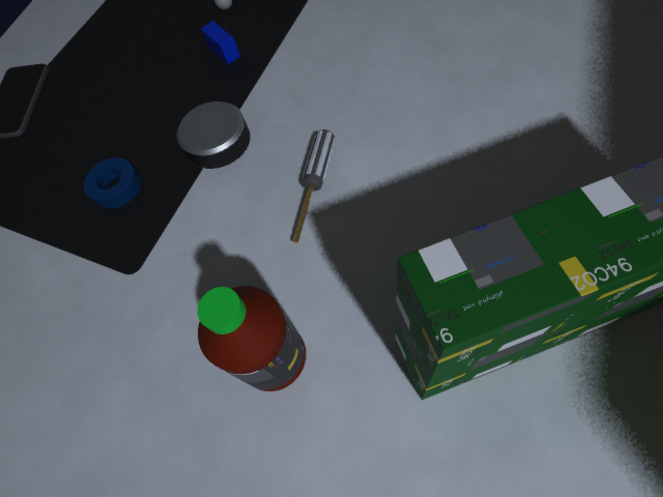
(1) camera to the screwdriver near (315,171) distance pls
Answer in centimeters. Number only.
Solution: 48.8
(2) Determine whether the spot at (660,178) is located at a distance greater than 32 centimetres from the camera. True or false?
Solution: False
(3) the depth at the phone near (20,97) in centimeters? Number only.
Solution: 63.5
(4) Let me check the distance from the can near (213,135) to the phone near (20,97). Answer in centimeters. Number only.
Solution: 35.1
(5) Tell me the distance from the viewpoint to the can near (213,135). Answer in centimeters. Number only.
Solution: 51.5
(6) For the log: distance between the screwdriver near (315,171) and the block near (221,42) in centimeters? Number only.
Solution: 26.2
